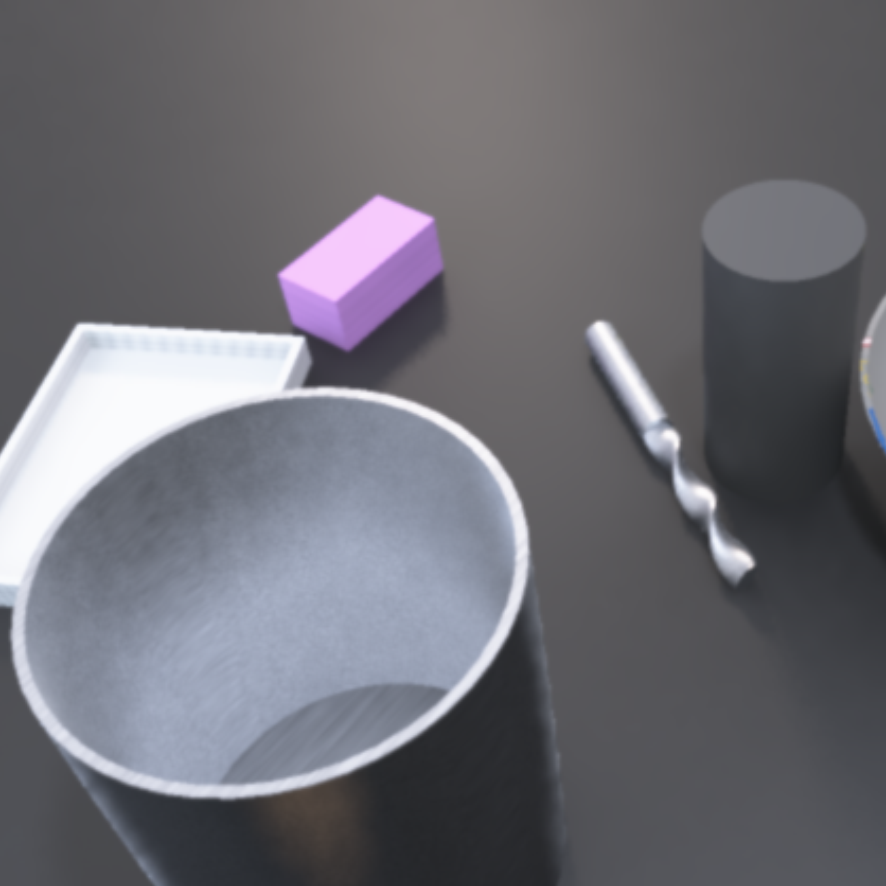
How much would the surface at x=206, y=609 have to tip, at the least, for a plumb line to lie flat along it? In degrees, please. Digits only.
1
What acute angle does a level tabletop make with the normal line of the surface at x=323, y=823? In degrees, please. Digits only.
0
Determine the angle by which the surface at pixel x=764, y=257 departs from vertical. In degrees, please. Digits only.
90
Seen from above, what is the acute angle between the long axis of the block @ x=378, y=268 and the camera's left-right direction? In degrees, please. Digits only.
50
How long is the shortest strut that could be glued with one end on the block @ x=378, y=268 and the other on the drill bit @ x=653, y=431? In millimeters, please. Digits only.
65
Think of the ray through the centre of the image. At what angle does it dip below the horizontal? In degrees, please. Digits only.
45
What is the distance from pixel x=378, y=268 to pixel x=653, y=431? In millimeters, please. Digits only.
107
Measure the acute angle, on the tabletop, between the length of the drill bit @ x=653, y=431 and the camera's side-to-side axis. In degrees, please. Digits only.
73
